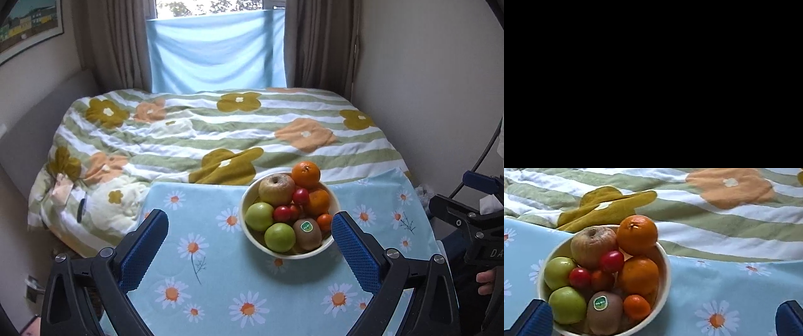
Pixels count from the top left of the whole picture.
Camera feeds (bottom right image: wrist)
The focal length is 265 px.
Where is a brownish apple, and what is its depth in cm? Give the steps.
Location: (594, 245)
Opposite edges: (575, 261), (610, 228)
Apparent span = √((610 - 575)² + (261 - 228)²) = 48 px
Real span ≈ 7.1 cm
Distance from the camera = focal length × real span / apparent span = 265 × 7.1 / 48 = 39.2 cm
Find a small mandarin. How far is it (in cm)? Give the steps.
Location: (637, 306)
Opposite edges: (626, 296), (645, 317)
Apparent span = √((645 - 626)² + (317 - 296)²) = 28 px
Real span ≈ 3.6 cm
Distance from the camera = focal length × real span / apparent span = 265 × 3.6 / 28 = 34.1 cm
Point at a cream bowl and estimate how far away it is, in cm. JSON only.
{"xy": [622, 330], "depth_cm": 32.7}
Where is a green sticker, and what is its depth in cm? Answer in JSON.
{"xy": [600, 302], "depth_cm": 32.4}
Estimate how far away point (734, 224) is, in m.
0.720
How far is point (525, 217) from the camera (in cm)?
79.1
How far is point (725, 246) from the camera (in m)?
0.674
